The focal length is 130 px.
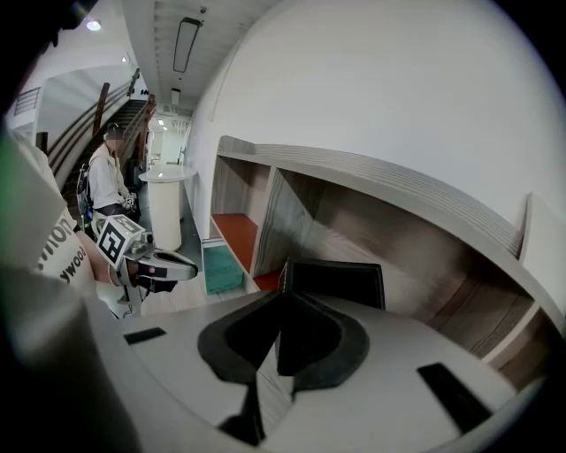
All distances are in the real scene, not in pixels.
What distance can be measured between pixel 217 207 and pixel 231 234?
0.143 metres

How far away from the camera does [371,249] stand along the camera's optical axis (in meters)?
0.209

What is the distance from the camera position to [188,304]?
1.367 feet

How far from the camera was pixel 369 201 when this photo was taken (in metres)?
0.205

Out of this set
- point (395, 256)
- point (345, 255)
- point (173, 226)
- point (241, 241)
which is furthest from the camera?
point (173, 226)

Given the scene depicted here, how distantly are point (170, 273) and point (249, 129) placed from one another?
0.551 meters

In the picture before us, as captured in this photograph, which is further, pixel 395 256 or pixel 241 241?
pixel 241 241

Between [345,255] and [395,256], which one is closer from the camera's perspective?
[395,256]

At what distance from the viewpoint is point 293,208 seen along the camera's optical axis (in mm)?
232

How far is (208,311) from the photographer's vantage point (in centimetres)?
6.1

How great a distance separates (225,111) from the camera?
27.08 inches

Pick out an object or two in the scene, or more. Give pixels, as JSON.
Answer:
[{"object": "notebook", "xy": [340, 281]}, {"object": "person", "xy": [106, 181]}]

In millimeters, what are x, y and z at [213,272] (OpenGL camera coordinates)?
(-284, -188, -469)

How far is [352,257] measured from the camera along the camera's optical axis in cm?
23.5

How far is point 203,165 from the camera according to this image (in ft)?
3.596

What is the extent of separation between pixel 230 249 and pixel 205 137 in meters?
1.432

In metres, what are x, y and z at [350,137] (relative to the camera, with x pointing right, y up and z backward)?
(0.120, 0.163, -0.209)

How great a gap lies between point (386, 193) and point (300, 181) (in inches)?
5.70
